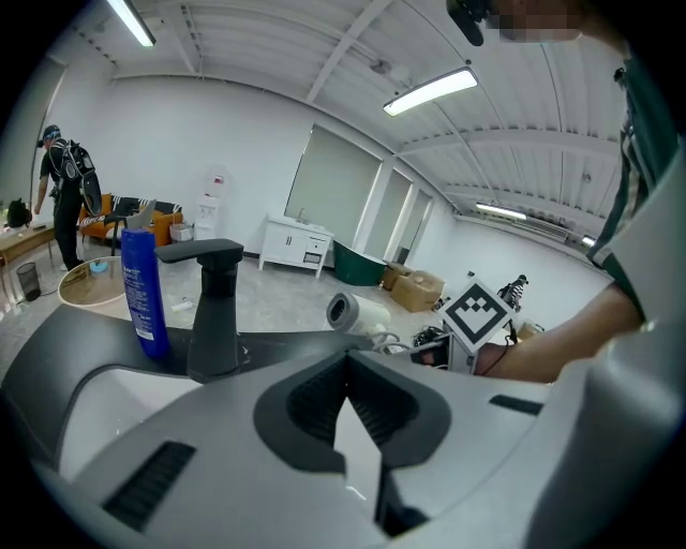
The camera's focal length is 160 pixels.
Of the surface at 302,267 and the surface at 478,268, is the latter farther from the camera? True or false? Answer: True
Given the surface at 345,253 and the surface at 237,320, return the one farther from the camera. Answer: The surface at 345,253
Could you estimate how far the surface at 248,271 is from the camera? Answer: Approx. 1.86 metres
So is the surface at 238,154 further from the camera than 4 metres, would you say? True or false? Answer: False
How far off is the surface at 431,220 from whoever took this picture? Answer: Approx. 3.66 metres
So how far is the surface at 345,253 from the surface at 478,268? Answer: Approx. 3.60 metres
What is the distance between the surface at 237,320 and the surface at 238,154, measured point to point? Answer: Approx. 2.14 metres
